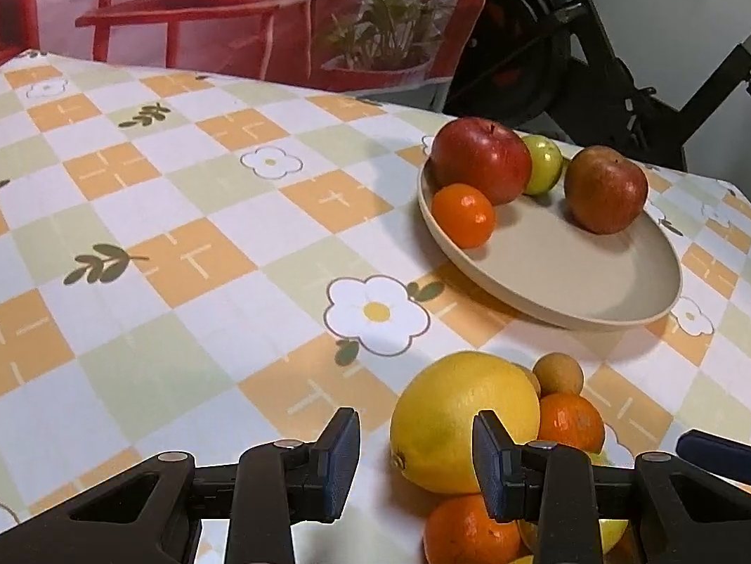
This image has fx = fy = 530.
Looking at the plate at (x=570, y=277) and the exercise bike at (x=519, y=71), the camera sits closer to the plate.
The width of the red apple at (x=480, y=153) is seven centimetres.
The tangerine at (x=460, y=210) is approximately four centimetres in width.
